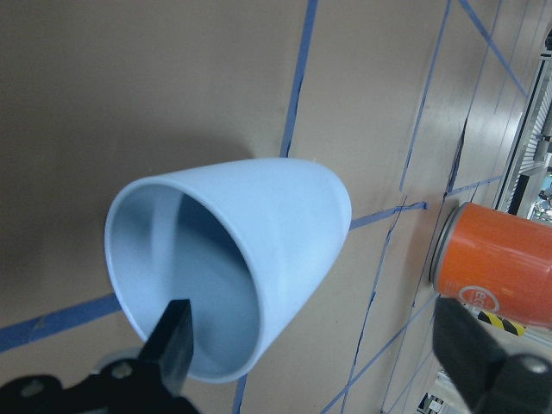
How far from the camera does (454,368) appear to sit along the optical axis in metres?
0.12

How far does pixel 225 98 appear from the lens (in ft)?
0.65

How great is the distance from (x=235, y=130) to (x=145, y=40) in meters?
0.07

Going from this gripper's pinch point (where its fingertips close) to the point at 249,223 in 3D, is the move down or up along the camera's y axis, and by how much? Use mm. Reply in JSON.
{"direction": "up", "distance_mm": 32}

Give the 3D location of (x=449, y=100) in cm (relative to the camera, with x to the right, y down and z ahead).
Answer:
(21.2, -13.3, 51.1)

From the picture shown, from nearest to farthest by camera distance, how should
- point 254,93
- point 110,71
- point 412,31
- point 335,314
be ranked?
point 110,71 < point 254,93 < point 412,31 < point 335,314

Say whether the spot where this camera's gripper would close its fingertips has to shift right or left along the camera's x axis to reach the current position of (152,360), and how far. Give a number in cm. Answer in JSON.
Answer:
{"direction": "left", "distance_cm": 4.5}

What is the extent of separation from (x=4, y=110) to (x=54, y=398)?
8.7 cm

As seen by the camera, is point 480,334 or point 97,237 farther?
point 97,237

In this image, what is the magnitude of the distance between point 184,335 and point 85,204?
0.07 m

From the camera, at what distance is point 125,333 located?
0.19 meters

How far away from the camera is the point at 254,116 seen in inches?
8.60

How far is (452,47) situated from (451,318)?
0.42 meters

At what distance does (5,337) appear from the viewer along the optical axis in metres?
0.14

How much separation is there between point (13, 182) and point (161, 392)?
0.297 ft

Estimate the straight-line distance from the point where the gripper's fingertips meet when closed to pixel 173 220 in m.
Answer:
0.07

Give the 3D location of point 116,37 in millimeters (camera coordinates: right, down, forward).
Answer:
(-60, -60, 145)

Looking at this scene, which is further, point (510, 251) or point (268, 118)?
point (510, 251)

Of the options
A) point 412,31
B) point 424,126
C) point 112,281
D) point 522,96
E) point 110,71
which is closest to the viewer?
point 110,71

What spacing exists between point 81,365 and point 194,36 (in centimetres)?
15.1

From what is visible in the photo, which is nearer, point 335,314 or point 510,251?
point 335,314

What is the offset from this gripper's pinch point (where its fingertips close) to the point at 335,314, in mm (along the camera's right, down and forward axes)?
(41, 72, 249)

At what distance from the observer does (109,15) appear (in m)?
0.14

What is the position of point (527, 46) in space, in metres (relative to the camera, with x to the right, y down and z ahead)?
(0.527, -0.344, 0.866)

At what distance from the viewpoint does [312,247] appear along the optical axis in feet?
0.55

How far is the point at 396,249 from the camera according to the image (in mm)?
516

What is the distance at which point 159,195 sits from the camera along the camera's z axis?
169 mm
